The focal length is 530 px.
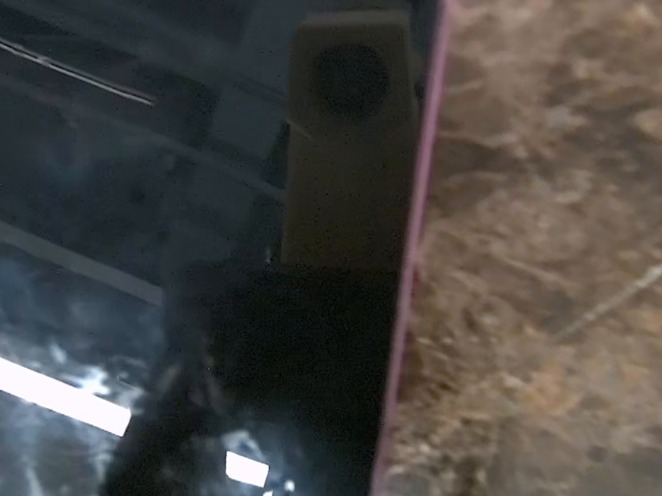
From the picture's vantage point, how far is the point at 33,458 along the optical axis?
0.331 feet

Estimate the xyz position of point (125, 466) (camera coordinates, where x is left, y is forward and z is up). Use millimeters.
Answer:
(41, 101, -40)

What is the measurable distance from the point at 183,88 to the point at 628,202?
7.3 centimetres

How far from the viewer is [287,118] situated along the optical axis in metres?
0.084

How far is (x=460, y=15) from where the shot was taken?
0.263 feet

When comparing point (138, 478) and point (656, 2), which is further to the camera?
point (138, 478)

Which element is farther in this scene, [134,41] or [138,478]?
[138,478]

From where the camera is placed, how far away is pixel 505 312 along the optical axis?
0.091 m

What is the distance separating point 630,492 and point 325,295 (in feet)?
0.210

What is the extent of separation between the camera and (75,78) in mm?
82

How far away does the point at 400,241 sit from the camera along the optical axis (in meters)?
0.088

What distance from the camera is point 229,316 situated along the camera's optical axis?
92 millimetres

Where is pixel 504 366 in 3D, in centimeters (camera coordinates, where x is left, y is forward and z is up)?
(-2.9, 9.4, -1.9)

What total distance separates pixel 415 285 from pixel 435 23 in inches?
1.54

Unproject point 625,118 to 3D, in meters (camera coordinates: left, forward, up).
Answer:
(-0.045, 0.084, 0.019)

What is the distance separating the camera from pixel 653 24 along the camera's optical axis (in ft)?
0.264

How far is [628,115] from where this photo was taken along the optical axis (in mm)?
84

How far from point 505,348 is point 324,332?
0.031 m

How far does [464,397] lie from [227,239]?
0.161 ft

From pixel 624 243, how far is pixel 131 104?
0.083 metres
